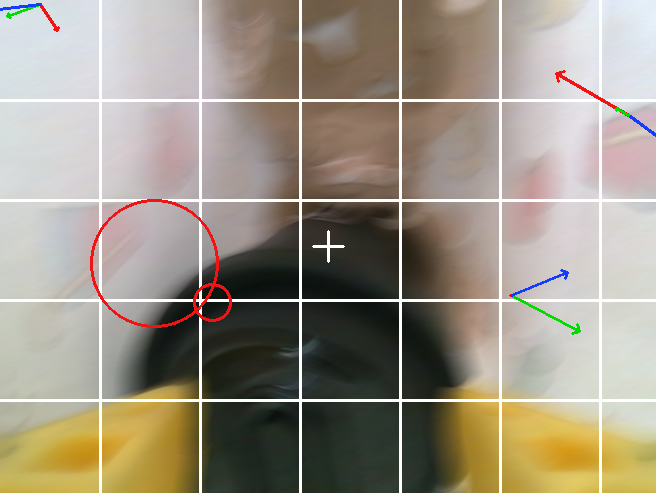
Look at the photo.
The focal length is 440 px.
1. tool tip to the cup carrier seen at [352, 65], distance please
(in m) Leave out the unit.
0.140
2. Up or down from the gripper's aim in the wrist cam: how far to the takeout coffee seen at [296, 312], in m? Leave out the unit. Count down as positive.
-0.022
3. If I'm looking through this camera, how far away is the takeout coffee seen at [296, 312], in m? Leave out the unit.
0.087
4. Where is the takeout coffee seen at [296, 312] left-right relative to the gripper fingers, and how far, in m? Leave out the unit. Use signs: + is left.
0.006
